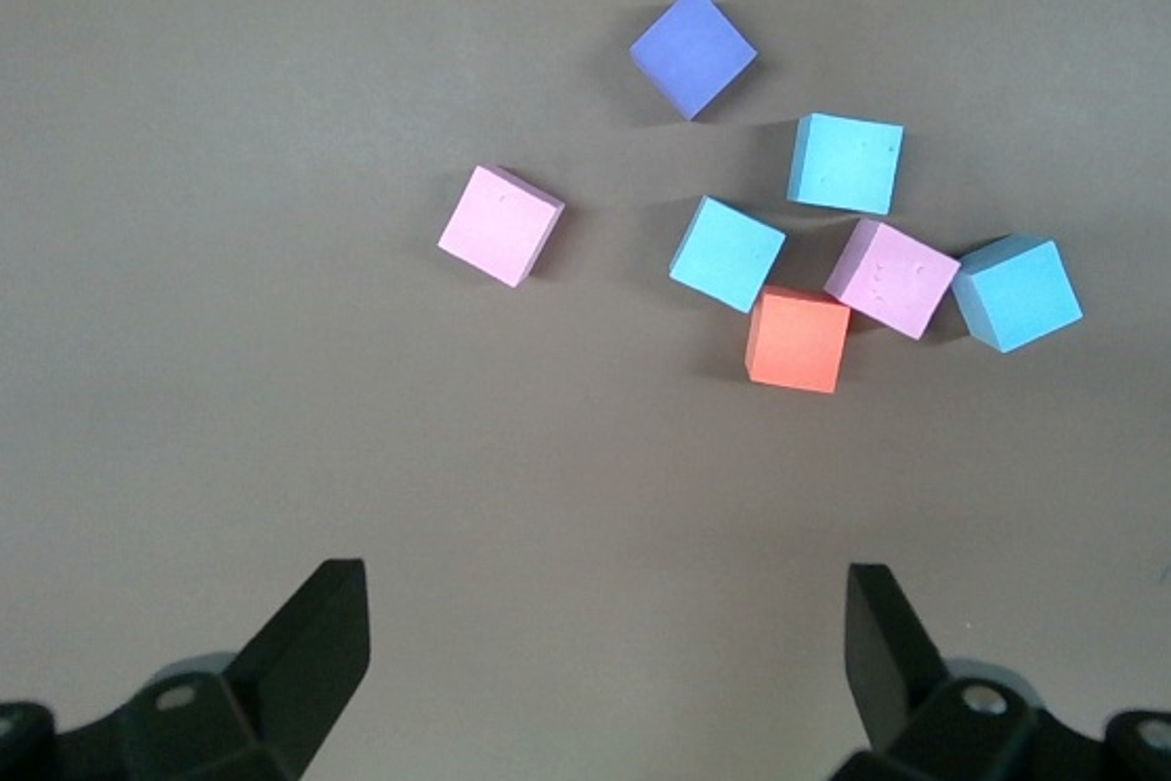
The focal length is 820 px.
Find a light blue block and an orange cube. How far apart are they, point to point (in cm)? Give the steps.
Light blue block: pixel (727, 252), depth ≈ 55.3 cm
Orange cube: pixel (798, 330), depth ≈ 56.2 cm
Gap in the image plane ≈ 7.3 cm
Depth gap = 56.2 - 55.3 = 0.9 cm
Total distance = √(gap in the image plane² + depth gap²) = √(7.3² + 0.9²) = 7.4 cm
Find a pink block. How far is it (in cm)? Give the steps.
Position in the image: (504, 219)
Opposite edges: (477, 266), (523, 181)
Span in the image = √((523 - 477)² + (266 - 181)²) = 97 px
Physical span ≈ 6.6 cm
Depth = focal length × physical span / span in the image = 820 × 6.6 / 97 = 55.8 cm
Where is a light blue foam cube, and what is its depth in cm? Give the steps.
Position in the image: (1012, 284)
Opposite edges: (964, 312), (1064, 270)
Span in the image = √((1064 - 964)² + (312 - 270)²) = 108 px
Physical span ≈ 7.1 cm
Depth = focal length × physical span / span in the image = 820 × 7.1 / 108 = 53.9 cm
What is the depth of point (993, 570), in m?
0.65
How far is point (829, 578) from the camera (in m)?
0.65
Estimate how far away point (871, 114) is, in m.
0.59
